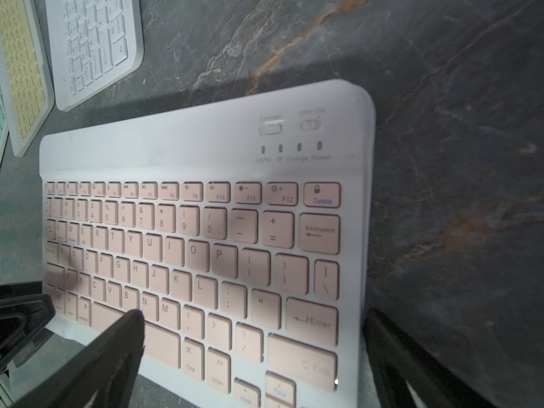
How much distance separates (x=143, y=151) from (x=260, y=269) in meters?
0.11

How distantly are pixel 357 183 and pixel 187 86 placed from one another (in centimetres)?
12.4

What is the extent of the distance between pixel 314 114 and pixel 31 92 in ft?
1.23

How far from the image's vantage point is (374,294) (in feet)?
0.36

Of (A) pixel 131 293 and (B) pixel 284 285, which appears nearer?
(B) pixel 284 285

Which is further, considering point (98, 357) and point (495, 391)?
point (495, 391)

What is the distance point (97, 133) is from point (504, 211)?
0.23m

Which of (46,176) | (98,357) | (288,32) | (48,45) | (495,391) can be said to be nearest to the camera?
(98,357)

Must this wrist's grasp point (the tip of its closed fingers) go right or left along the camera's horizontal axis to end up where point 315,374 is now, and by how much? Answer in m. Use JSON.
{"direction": "right", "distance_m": 0.027}

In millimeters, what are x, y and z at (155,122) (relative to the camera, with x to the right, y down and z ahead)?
(-75, -49, 140)

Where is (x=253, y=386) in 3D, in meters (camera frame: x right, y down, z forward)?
(-0.010, 0.088, 0.120)

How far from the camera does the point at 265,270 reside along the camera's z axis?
11.4cm

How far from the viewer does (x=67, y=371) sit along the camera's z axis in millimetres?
62

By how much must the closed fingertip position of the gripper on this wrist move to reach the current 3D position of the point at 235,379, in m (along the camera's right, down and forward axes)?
(-0.013, 0.040, 0.028)

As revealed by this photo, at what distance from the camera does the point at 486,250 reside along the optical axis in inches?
3.59

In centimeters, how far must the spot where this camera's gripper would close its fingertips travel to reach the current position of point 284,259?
3.1

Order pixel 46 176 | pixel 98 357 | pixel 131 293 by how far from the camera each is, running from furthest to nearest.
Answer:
1. pixel 46 176
2. pixel 131 293
3. pixel 98 357

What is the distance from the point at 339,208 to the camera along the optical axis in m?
0.10

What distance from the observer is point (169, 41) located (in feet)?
0.51

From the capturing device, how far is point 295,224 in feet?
0.35

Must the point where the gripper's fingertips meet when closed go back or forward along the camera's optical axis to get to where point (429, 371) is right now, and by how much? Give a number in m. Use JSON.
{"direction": "back", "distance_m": 0.025}

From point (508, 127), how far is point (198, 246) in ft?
0.46

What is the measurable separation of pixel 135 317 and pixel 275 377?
0.239ft

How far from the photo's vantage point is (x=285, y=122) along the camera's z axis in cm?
10.8

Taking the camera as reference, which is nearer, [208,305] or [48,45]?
[208,305]

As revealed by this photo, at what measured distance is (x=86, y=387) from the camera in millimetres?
64

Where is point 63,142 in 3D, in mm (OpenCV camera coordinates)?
(-179, -49, 181)
